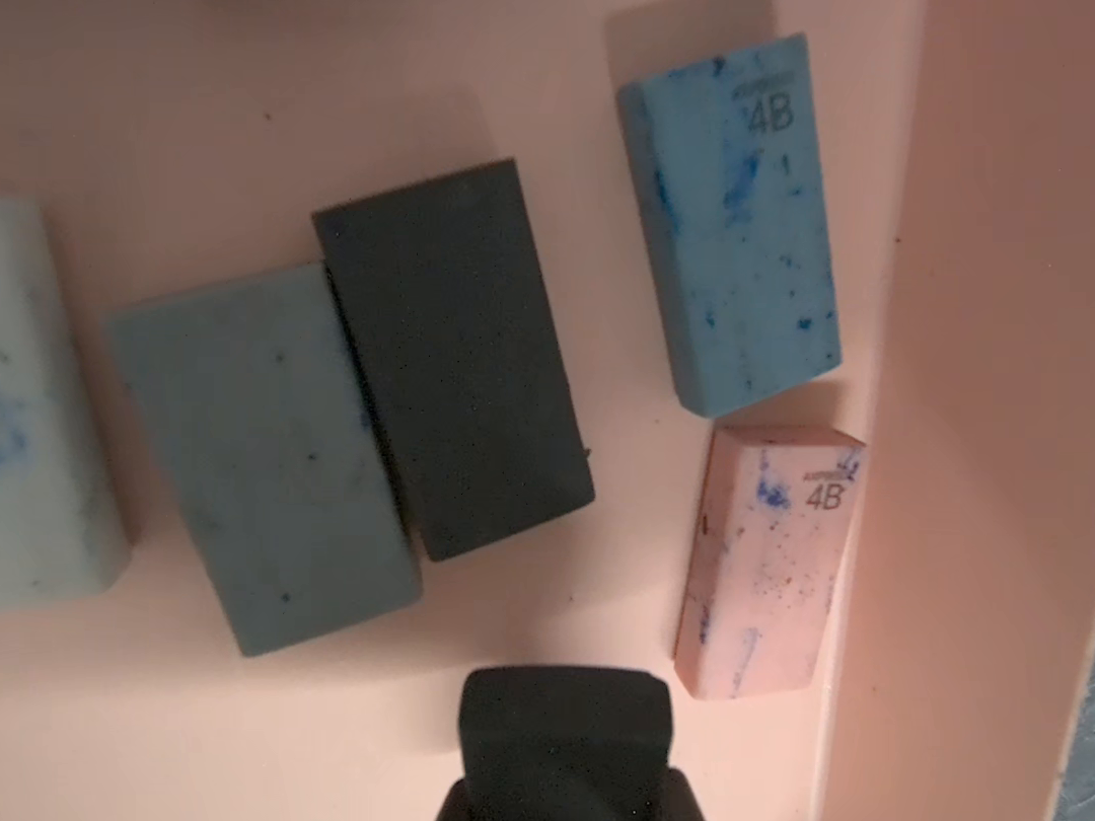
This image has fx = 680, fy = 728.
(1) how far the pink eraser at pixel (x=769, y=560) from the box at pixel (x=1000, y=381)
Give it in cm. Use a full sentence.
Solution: The box lies at a distance from the pink eraser of about 4.0 cm.
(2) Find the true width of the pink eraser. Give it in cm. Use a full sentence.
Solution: The width of the pink eraser is 2.5 cm.
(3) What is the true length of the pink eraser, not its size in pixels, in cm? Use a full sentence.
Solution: In real life, the pink eraser is about 4.5 cm long.
